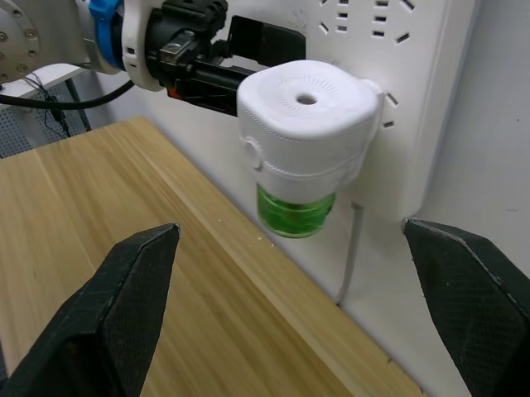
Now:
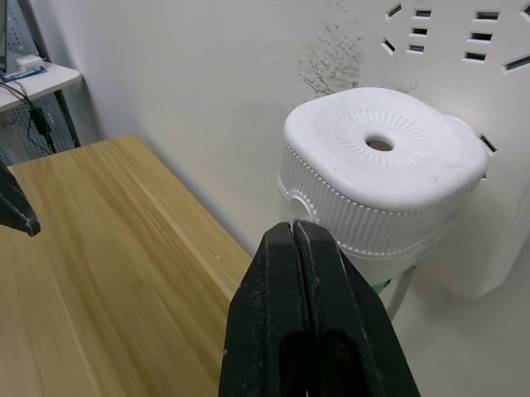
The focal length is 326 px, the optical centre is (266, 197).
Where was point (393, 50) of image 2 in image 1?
[327, 31]
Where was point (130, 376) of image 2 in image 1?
hidden
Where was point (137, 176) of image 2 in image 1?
[147, 153]
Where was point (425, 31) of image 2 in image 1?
[346, 15]
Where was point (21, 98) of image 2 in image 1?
[37, 87]
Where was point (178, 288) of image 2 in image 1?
[185, 246]
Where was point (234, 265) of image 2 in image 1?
[234, 226]
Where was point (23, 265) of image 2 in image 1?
[53, 231]
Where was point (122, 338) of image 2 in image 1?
hidden
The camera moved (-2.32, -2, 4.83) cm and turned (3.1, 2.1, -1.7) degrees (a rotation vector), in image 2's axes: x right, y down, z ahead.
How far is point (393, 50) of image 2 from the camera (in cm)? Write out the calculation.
In image 1: (327, 31)
Lens distortion: small
With the camera's turn undone = (327, 31) rotated by (-3.1, -2.1, 1.7) degrees = (318, 55)
Parallax in x = 318 - 393 = -75 px
Pixels from centre = 318 - 266 = 52 px
Depth = (focal length * move right - pixels from centre * move ahead) / parallax = (326 * (-2.32) - 52 * 4.83) / (-75) = (-756.32 - 251.16) / (-75) = -1007.48 / (-75) = 13.4 cm
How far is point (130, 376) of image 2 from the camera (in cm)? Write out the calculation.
In image 1: hidden, so can't triangulate
Depth by eye: about 29.7 cm
